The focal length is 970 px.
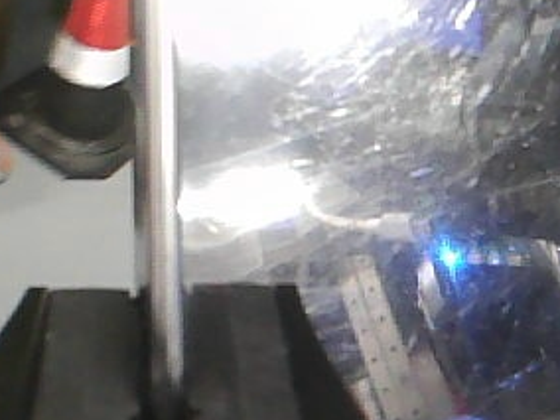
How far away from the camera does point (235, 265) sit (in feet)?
0.548

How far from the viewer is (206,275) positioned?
0.561 feet

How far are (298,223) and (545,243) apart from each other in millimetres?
51

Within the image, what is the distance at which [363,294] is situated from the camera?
18.5cm

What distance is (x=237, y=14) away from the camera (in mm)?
156

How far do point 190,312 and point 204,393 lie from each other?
0.039 ft

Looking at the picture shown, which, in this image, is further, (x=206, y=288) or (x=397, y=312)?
(x=397, y=312)

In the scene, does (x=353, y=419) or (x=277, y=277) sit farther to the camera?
(x=277, y=277)

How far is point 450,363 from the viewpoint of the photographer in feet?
0.623

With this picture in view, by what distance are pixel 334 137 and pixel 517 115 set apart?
3.6 cm

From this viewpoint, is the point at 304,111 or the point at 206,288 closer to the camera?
the point at 206,288

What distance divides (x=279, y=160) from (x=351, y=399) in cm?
7.4

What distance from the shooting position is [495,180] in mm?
184

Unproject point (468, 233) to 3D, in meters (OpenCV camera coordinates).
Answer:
(0.033, 0.004, 0.180)

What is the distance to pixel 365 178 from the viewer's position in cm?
17.0

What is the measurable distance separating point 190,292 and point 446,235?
79mm

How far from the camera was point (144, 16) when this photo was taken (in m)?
0.114

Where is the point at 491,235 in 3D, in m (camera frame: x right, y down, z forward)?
(0.037, 0.004, 0.183)

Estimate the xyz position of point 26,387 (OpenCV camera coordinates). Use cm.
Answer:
(-2.4, 1.7, 9.4)

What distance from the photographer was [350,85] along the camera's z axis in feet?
0.541

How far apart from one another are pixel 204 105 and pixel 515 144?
0.059m
